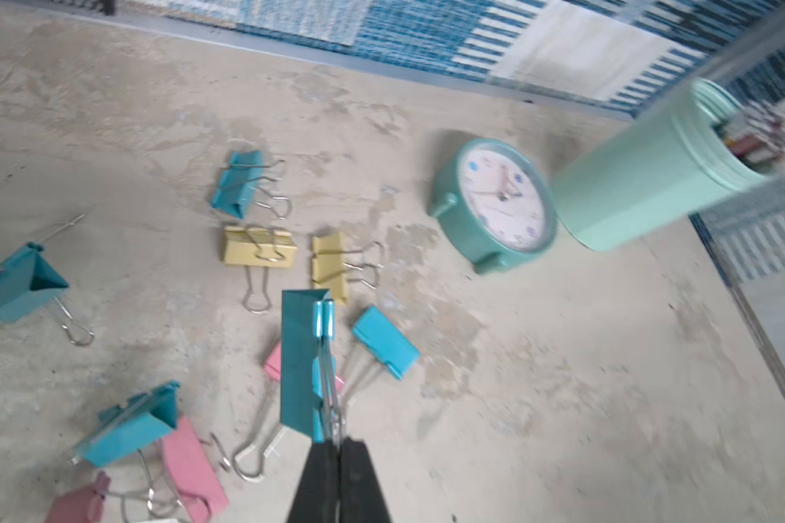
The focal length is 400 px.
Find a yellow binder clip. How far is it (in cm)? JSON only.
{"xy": [330, 267], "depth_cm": 30.9}
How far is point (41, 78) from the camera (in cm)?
29.3
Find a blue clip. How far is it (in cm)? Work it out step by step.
Position in the image: (138, 422)
Endpoints: (74, 452), (176, 404)
Span in pixels = √((176 - 74)² + (452 - 404)²) = 113 px
True span ≈ 5.5 cm
Depth = focal length × true span / span in pixels = 400 × 5.5 / 113 = 19.5 cm
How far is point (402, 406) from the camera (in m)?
0.300
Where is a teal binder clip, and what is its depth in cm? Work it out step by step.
Position in the image: (242, 177)
Endpoints: (251, 205), (253, 150)
Span in pixels = √((253 - 251)² + (205 - 150)²) = 55 px
True span ≈ 4.0 cm
Depth = focal length × true span / span in pixels = 400 × 4.0 / 55 = 29.1 cm
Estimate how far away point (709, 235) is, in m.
0.598
